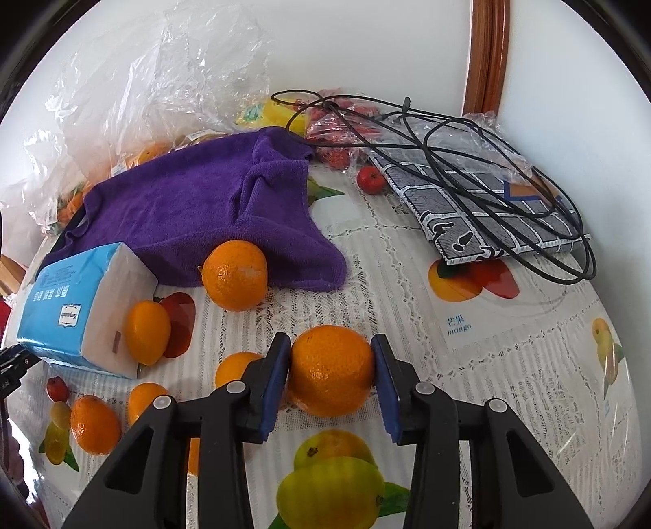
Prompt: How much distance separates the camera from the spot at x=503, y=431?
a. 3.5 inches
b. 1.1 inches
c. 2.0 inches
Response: c

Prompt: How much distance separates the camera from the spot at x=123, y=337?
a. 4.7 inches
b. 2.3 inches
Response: a

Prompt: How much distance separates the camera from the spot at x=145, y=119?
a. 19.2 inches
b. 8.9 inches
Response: b

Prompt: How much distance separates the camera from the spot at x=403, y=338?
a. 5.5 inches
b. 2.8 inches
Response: a

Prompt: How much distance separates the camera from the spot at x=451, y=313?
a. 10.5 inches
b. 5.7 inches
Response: b

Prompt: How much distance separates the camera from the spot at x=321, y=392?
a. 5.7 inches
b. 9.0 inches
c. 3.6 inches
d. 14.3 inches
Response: c

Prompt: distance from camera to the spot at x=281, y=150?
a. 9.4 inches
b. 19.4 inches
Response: a

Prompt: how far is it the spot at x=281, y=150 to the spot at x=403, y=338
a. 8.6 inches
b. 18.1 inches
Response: a

